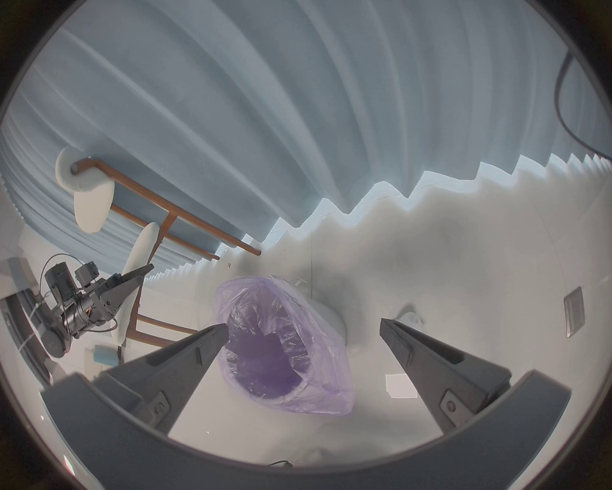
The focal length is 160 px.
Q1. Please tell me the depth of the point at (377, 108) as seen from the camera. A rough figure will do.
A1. Around 29 centimeters

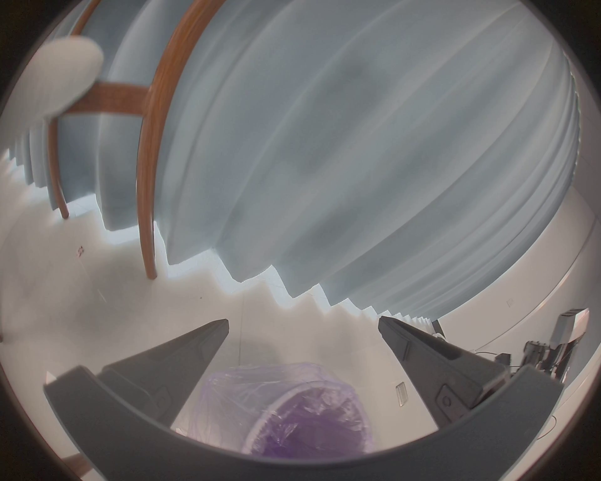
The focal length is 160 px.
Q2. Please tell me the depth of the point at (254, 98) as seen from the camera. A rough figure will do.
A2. Around 17 centimeters

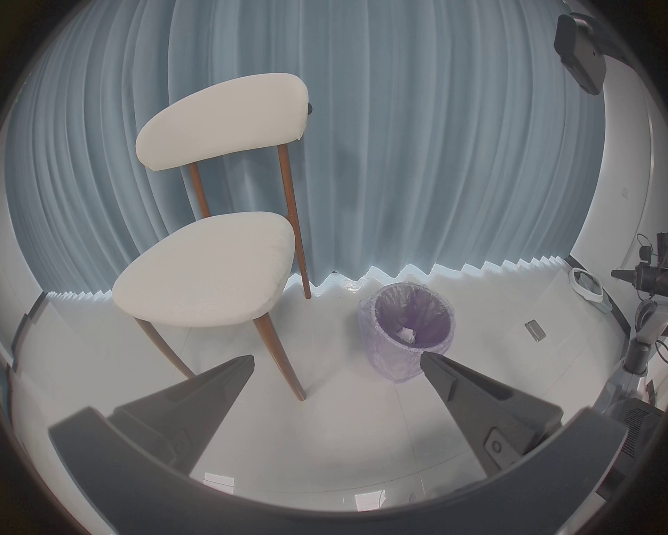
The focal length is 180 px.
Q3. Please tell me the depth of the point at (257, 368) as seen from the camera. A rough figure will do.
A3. Around 61 centimeters

